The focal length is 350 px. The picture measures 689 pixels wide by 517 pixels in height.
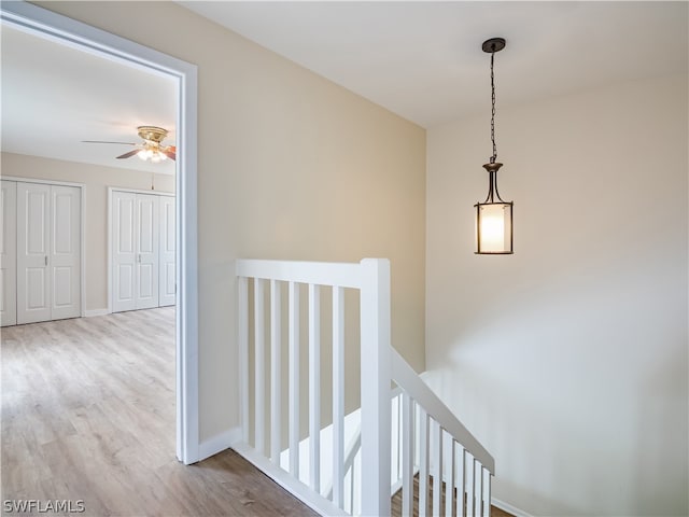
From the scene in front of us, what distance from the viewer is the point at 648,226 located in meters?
2.55

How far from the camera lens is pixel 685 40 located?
206 cm

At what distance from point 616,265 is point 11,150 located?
6978 millimetres

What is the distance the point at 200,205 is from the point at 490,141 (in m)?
2.64

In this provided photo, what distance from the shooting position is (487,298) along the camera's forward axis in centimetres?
329

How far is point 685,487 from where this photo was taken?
2.45m

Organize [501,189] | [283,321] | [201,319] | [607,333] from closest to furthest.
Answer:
1. [201,319]
2. [283,321]
3. [607,333]
4. [501,189]

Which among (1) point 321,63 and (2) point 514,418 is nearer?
(1) point 321,63

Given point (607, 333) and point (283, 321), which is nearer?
point (283, 321)

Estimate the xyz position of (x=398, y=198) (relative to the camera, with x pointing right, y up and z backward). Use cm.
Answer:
(51, 56, -332)

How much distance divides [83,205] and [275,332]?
5200mm

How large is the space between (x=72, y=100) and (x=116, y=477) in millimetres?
3037

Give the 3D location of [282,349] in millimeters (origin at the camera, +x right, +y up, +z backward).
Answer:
(-419, -615, -2377)

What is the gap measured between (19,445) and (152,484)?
93cm

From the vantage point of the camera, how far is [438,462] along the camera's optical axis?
171 cm

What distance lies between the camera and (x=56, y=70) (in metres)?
2.52

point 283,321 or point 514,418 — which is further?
point 514,418

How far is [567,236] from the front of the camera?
2863 millimetres

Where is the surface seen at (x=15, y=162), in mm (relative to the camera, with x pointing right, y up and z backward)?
(-4488, 1315, -4797)

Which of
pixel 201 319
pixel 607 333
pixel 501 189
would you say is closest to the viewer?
pixel 201 319

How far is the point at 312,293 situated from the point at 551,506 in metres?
3.10

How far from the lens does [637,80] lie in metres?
2.56

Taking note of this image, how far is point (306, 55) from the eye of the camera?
7.40 ft
